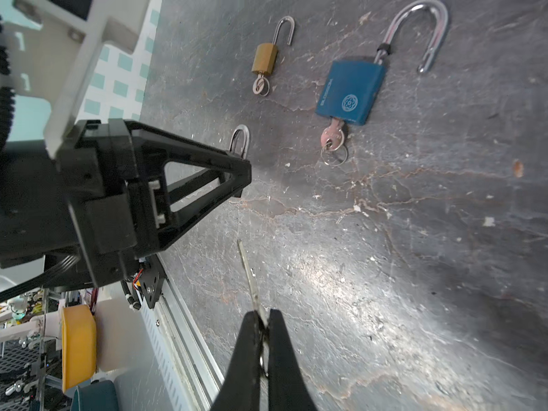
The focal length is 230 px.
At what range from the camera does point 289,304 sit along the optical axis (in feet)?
0.636

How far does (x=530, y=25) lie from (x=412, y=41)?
0.163 ft

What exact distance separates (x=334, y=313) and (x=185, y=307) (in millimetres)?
229

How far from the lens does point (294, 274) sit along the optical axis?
19.3cm

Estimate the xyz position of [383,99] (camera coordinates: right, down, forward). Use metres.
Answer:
(0.071, -0.065, 0.151)

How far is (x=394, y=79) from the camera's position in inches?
5.80

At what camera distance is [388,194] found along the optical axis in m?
0.147

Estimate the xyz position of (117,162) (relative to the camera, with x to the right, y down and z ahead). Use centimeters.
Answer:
(-7.6, -1.9, 10.8)

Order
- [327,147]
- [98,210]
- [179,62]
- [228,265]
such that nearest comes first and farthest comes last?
1. [98,210]
2. [327,147]
3. [228,265]
4. [179,62]

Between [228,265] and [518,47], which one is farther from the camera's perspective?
[228,265]

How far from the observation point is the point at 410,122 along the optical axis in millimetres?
140

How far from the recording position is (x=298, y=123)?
0.199m

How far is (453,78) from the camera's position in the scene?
0.415 ft

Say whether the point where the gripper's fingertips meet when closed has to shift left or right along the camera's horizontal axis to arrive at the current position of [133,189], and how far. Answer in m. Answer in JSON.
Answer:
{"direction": "left", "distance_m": 0.064}

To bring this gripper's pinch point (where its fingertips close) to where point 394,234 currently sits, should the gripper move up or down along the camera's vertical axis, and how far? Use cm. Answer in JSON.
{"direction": "up", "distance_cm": 3.1}

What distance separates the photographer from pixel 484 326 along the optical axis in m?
0.115

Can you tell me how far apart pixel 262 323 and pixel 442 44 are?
16.6 cm

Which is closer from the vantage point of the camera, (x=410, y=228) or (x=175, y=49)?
(x=410, y=228)

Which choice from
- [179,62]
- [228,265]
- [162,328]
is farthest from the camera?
[179,62]

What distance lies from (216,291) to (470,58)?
27.7 cm

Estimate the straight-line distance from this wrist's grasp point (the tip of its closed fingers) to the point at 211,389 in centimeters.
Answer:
23.1

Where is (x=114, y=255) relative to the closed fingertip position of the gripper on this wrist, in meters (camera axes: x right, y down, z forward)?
(-0.072, -0.024, 0.013)

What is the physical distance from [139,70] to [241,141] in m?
0.513

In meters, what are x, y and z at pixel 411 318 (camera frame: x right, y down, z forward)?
(0.077, 0.059, 0.135)

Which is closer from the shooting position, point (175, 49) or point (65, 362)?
point (175, 49)

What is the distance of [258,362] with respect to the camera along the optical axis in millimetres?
70

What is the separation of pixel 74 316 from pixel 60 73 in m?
0.765
